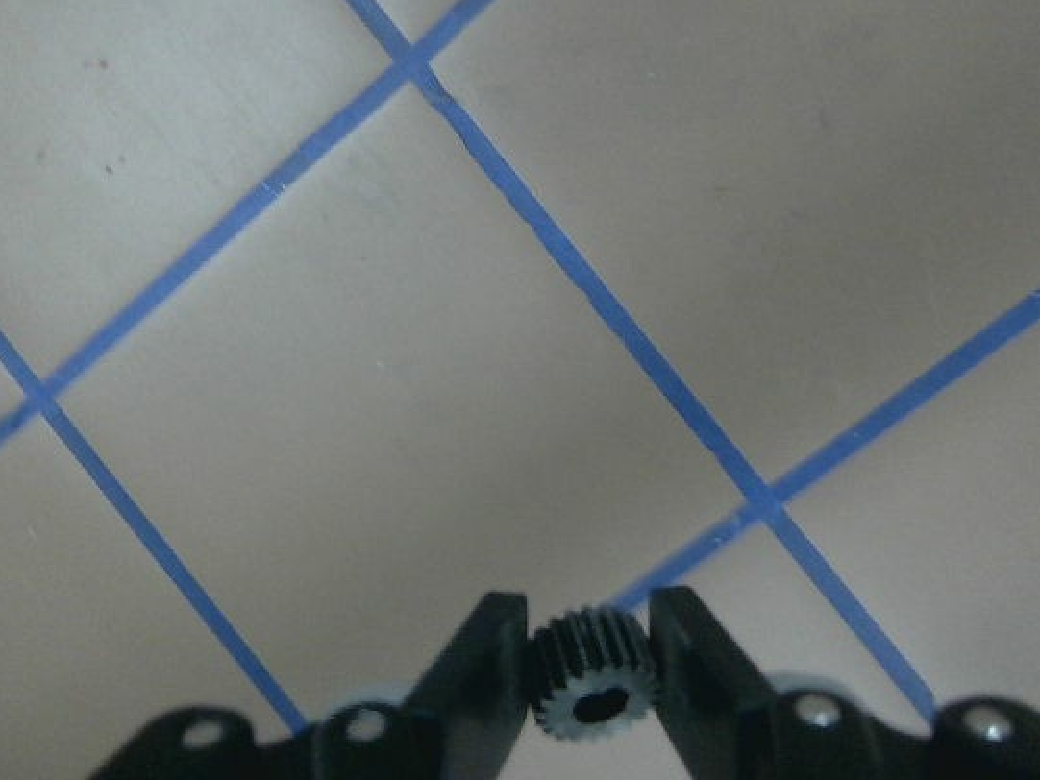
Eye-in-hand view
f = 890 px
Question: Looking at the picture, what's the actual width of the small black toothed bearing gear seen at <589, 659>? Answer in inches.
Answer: About 0.7 inches

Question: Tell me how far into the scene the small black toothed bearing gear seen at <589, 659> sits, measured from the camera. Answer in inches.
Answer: About 5.5 inches

